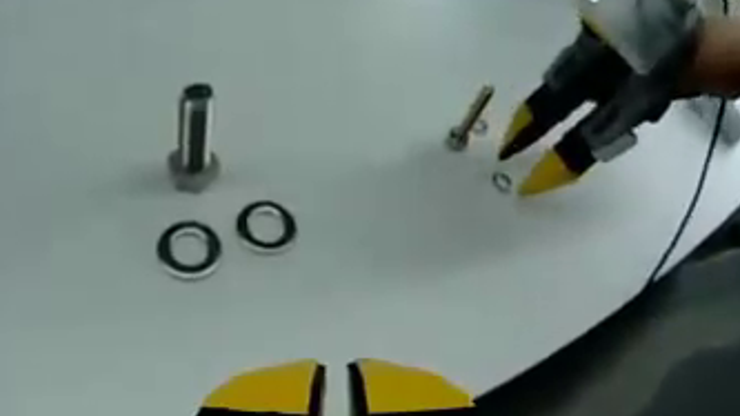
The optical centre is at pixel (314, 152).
Tell me the x, y and z of the small washer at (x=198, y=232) as seen from the camera, in millimetres, with x right, y down, z forward. (-74, 46, 265)
